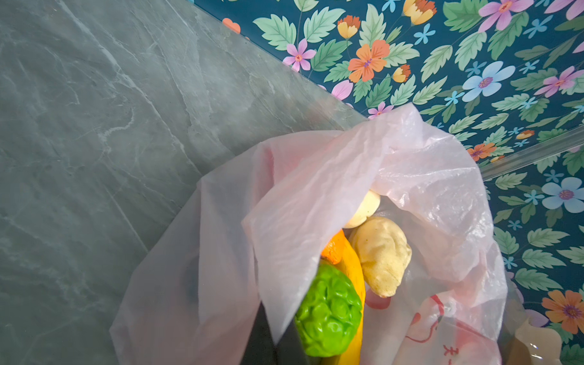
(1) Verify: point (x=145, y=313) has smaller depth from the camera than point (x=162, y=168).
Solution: yep
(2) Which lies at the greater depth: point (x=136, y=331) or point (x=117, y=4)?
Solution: point (x=117, y=4)
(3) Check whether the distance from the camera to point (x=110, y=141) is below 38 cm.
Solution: yep
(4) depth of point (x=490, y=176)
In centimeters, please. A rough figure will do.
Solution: 74
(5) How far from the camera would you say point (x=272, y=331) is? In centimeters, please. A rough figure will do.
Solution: 7
